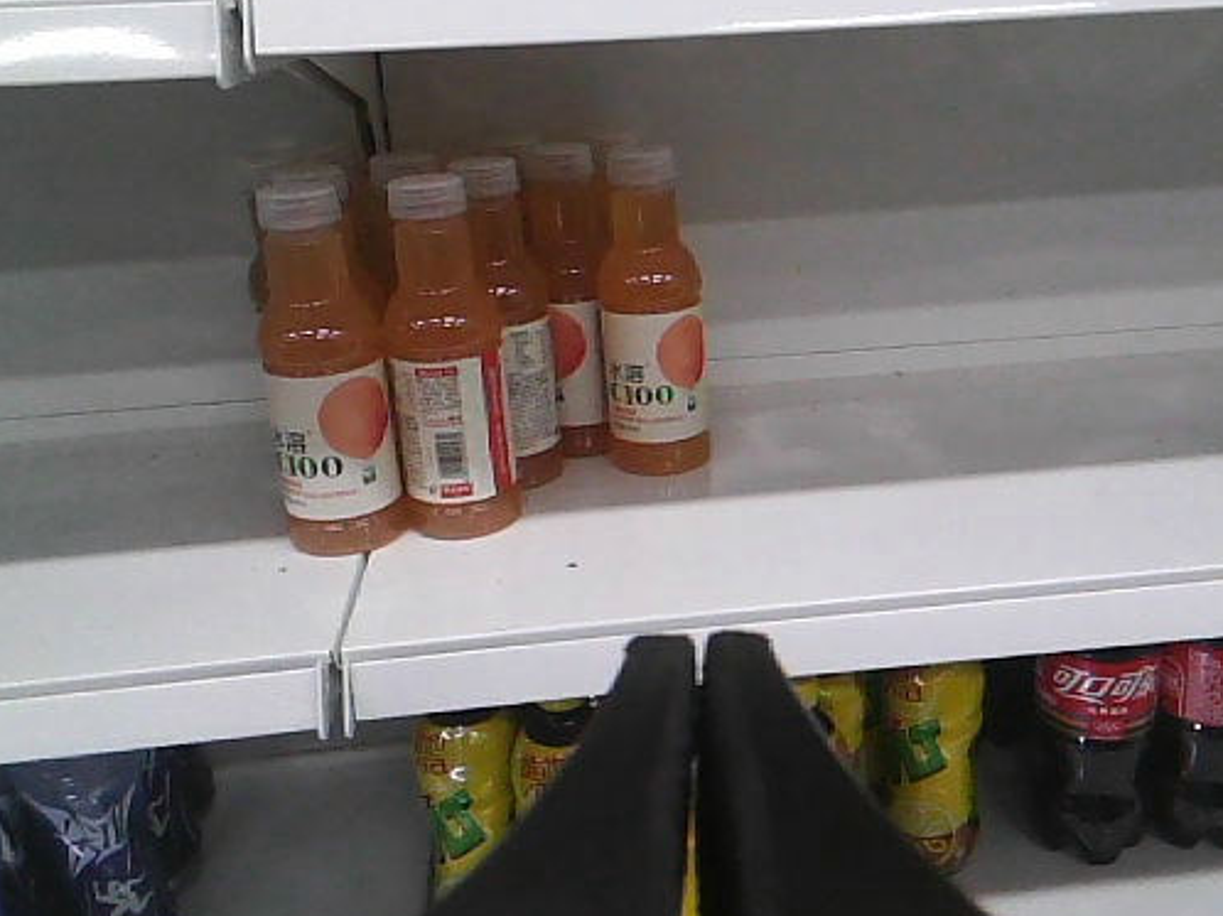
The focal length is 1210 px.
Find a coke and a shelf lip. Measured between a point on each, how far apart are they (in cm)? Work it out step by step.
Coke: at (1091, 696), depth: about 79.6 cm
Shelf lip: at (313, 13), depth: about 46.6 cm
Gap in the image plane: about 52.5 cm
Depth gap = 79.6 - 46.6 = 33.0 cm
Straight-line distance = sqrt(gap in the image plane^2 + depth gap^2) = sqrt(52.5^2 + 33.0^2) = 62.0 cm
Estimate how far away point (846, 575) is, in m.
0.628
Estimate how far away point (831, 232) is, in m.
0.893
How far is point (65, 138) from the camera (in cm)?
80.9
